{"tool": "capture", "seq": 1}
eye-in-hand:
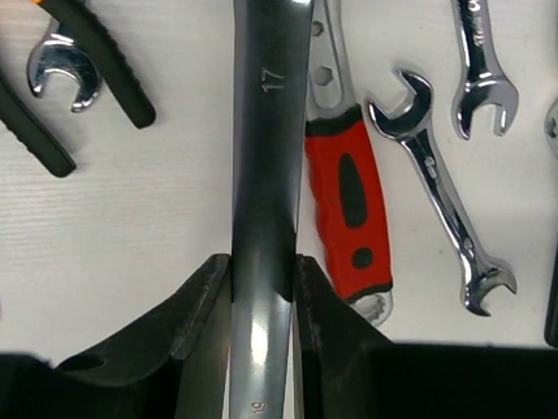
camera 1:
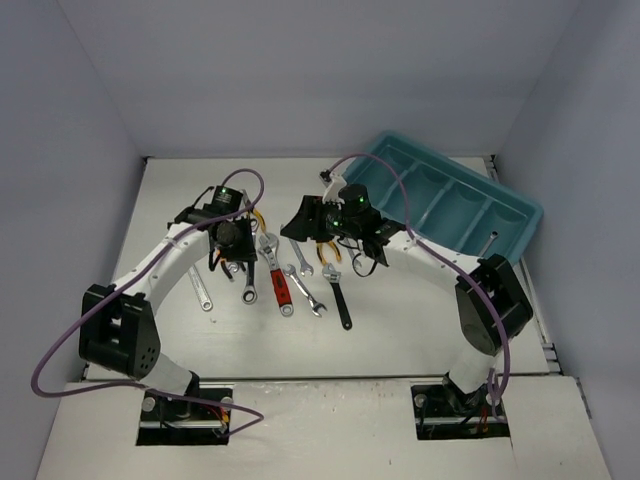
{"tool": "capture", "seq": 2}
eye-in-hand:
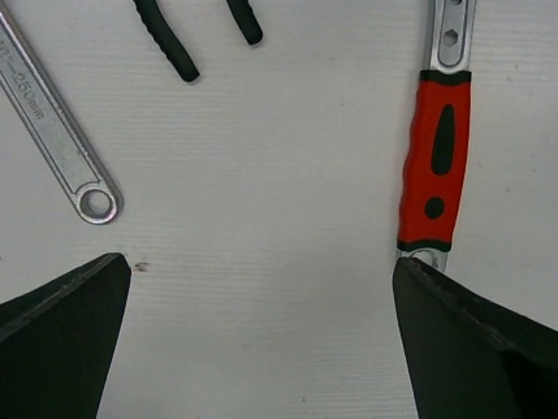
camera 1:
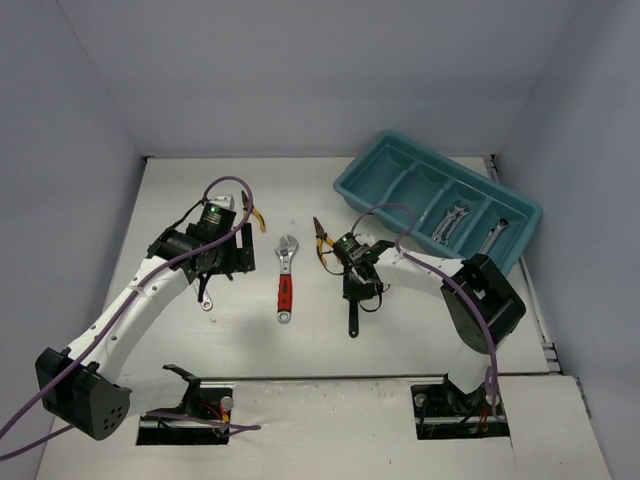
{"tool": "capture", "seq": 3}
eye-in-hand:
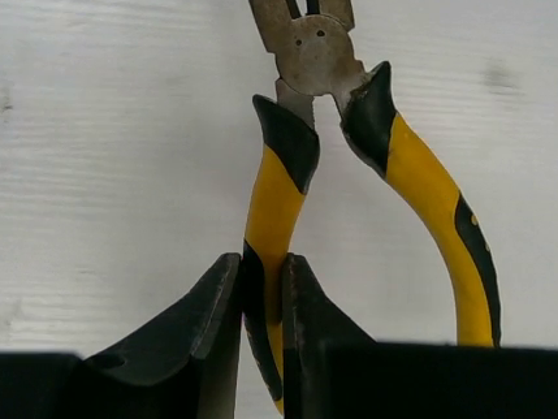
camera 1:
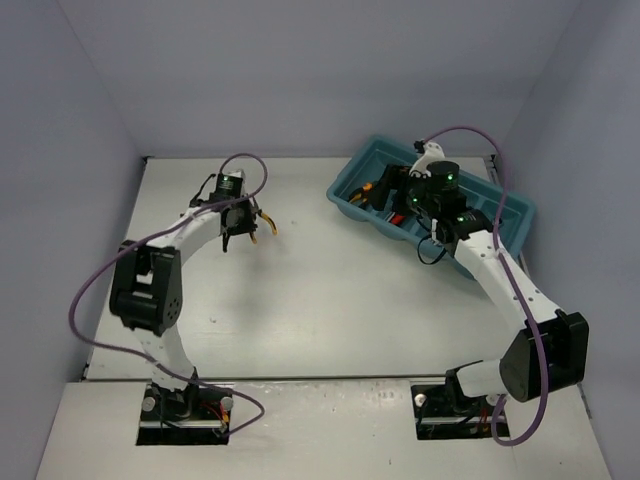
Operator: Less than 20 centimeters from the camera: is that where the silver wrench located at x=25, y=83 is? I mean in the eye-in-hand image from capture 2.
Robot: no
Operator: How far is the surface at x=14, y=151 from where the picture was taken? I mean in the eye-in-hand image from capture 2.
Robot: 29.0 centimeters
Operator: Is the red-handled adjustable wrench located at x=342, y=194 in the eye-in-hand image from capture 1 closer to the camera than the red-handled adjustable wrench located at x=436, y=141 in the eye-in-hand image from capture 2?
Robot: yes
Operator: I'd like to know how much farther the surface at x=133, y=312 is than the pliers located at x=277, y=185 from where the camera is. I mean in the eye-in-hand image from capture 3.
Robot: 7.7 centimeters
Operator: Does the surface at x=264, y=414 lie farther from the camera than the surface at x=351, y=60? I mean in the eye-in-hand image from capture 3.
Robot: yes
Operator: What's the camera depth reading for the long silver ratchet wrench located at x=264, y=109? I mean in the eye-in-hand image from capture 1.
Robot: 12.1 centimeters
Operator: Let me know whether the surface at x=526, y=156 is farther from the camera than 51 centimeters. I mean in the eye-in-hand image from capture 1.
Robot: no
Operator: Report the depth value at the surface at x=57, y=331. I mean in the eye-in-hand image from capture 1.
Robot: 25.6 centimeters
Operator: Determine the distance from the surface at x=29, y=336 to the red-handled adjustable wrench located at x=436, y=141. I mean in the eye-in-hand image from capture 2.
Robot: 24.7 centimeters
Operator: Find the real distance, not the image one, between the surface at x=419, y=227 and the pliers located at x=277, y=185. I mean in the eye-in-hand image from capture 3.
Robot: 11.9 centimeters
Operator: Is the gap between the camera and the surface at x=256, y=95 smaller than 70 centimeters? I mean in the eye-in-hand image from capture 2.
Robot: yes
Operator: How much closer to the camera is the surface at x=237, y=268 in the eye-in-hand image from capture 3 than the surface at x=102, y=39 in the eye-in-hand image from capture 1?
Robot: 5.7 centimeters
